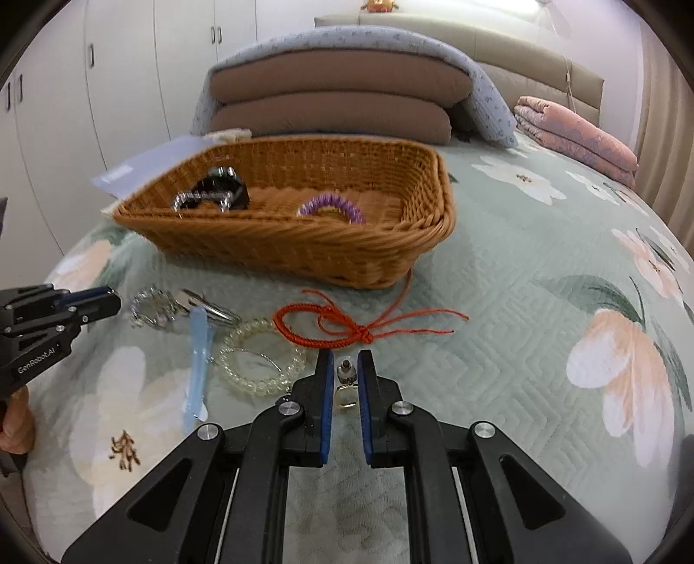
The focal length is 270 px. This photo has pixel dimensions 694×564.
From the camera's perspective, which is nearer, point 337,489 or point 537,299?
point 337,489

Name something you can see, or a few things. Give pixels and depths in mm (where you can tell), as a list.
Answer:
- red cord bracelet (330, 326)
- purple hair tie (332, 201)
- gold square earring (347, 393): 126 mm
- clear bead bracelet (256, 369)

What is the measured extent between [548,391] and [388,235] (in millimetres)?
138

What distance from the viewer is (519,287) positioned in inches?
7.25

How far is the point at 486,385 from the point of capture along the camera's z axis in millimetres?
130

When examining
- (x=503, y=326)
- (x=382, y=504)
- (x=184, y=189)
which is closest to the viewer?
(x=382, y=504)

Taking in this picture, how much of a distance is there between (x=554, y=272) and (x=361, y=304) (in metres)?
0.191

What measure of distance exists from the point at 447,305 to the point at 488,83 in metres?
0.588

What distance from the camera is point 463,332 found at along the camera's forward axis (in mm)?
157

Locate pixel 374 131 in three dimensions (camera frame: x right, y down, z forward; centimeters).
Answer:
(6.4, -34.8, 51.3)

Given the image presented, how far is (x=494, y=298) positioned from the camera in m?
0.177

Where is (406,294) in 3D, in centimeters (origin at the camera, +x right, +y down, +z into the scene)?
(4.2, 0.4, 18.1)

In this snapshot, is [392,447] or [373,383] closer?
[392,447]

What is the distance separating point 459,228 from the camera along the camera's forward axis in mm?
242

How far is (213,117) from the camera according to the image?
0.548 meters

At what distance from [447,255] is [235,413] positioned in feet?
0.638

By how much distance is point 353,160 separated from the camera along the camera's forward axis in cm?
26.2

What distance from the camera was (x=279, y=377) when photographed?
13.4 cm
